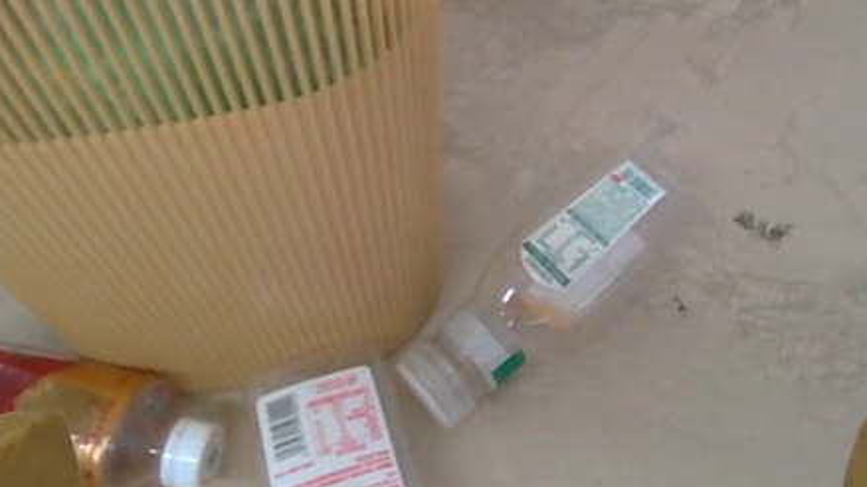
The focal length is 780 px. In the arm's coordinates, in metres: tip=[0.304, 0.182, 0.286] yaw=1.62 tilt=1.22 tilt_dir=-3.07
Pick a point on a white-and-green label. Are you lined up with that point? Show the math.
White-and-green label: pixel (578, 244)
Where the gripper would land, going straight down: below the picture
Error right in the picture ≈ 0.040 m
Error up in the picture ≈ 0.187 m
Picture right, in the arm's axes = (cos(yaw), sin(yaw)) = (cos(1.62), sin(1.62)) = (-0.049, 0.999)
Picture up, in the arm's axes = (-sin(yaw), cos(yaw)) = (-0.999, -0.049)
Move = error right · picture right + error up · picture up = 0.040 · (-0.049, 0.999) + 0.187 · (-0.999, -0.049) = (-0.189, 0.031) m
Goal = tip + move = (0.304, 0.182) + (-0.189, 0.031) = (0.115, 0.213) m
Distance to move = √((-0.189)² + 0.031²) = 0.192 m
Lined up (within 0.02 m)? 0.192 ≥ 0.02, so no
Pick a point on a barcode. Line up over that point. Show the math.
Barcode: pixel (288, 428)
Where the gripper would land, going straight down: below the picture
Error right in the picture ≈ -0.091 m
Error up in the picture ≈ 0.107 m
Picture right, in the arm's axes = (cos(yaw), sin(yaw)) = (cos(1.62), sin(1.62)) = (-0.049, 0.999)
Picture up, in the arm's axes = (-sin(yaw), cos(yaw)) = (-0.999, -0.049)
Move = error right · picture right + error up · picture up = -0.091 · (-0.049, 0.999) + 0.107 · (-0.999, -0.049) = (-0.102, -0.096) m
Goal = tip + move = (0.304, 0.182) + (-0.102, -0.096) = (0.202, 0.086) m
Distance to move = √((-0.102)² + (-0.096)²) = 0.140 m
Already lined up (within 0.02 m)? 0.140 ≥ 0.02, so no
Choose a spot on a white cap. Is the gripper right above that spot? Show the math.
White cap: pixel (192, 456)
Where the gripper would land, going straight down: below the picture
Error right in the picture ≈ -0.133 m
Error up in the picture ≈ 0.099 m
Picture right, in the arm's axes = (cos(yaw), sin(yaw)) = (cos(1.62), sin(1.62)) = (-0.049, 0.999)
Picture up, in the arm's axes = (-sin(yaw), cos(yaw)) = (-0.999, -0.049)
Move = error right · picture right + error up · picture up = -0.133 · (-0.049, 0.999) + 0.099 · (-0.999, -0.049) = (-0.092, -0.138) m
Goal = tip + move = (0.304, 0.182) + (-0.092, -0.138) = (0.212, 0.044) m
Distance to move = √((-0.092)² + (-0.138)²) = 0.166 m
Lined up (within 0.02 m)? 0.166 ≥ 0.02, so no
